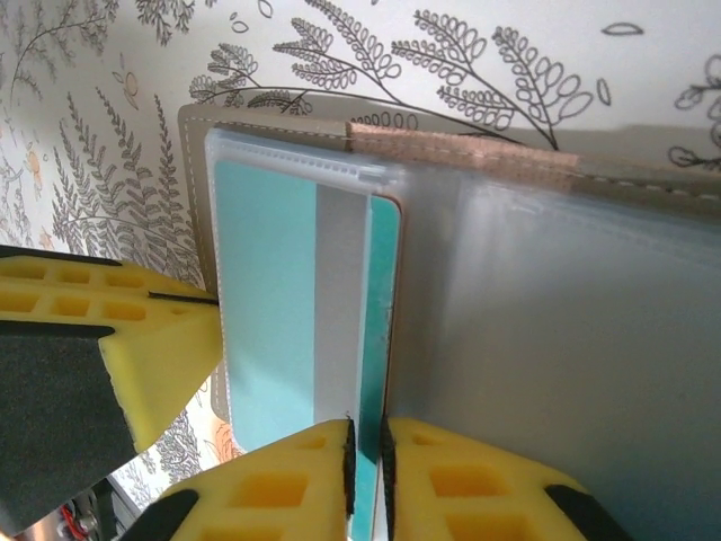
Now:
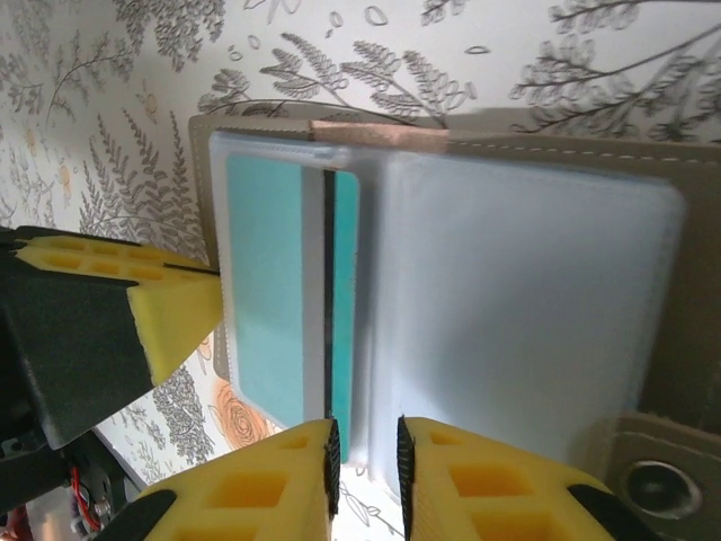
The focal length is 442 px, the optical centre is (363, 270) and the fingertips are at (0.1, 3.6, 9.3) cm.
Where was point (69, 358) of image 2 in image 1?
[23, 430]
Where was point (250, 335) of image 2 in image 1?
[252, 381]
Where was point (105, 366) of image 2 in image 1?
[71, 437]
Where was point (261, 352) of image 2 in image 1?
[265, 400]
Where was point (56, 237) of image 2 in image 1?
[11, 259]
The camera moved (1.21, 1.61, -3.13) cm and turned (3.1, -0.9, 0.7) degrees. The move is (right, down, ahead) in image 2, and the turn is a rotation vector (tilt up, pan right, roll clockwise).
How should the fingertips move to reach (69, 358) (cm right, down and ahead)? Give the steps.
Match in image 1: (23, 430)
Lens distortion: small
With the camera's turn undone = (23, 430) rotated by (-3.1, 0.9, -0.7) degrees = (29, 460)
Parallax in y = 460 − 358 = 102 px
Pixels from centre = 460 − 270 = 190 px
Depth = (focal length × move down − pixels from centre × move ahead) / parallax = (442 × 1.61 − 190 × (-3.13)) / 102 = (711.62 − (-594.7)) / 102 = 1306.32 / 102 = 12.8 cm
Right of the camera ≈ -8.7 cm
Down from the camera ≈ 2.6 cm
From the fingertips = (right, down, depth) − fingertips = (-8.7, 2.6, 12.8) − (0.1, 3.6, 9.3) = (-8.8, -1.0, 3.5) cm
Between the fingers? no
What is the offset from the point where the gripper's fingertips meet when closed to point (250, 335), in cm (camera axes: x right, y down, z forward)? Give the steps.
Match in image 1: (252, 381)
Lens distortion: small
With the camera's turn undone = (252, 381) rotated by (-3.1, 0.9, -0.7) degrees = (259, 408)
Parallax in y = 408 − 335 = 73 px
Pixels from centre = 408 − 270 = 138 px
Depth = (focal length × move down − pixels from centre × move ahead) / parallax = (442 × 1.61 − 138 × (-3.13)) / 73 = (711.62 − (-431.94)) / 73 = 1143.56 / 73 = 15.7 cm
Right of the camera = (x − centre x) × depth / focal length = (250 − 363) × 15.7 / 442 = -4.0 cm
Down from the camera = (y − centre y) × depth / focal length = (335 − 270) × 15.7 / 442 = 2.3 cm
From the fingertips = (right, down, depth) − fingertips = (-4.0, 2.3, 15.7) − (0.1, 3.6, 9.3) = (-4.1, -1.3, 6.4) cm
Between the fingers? no
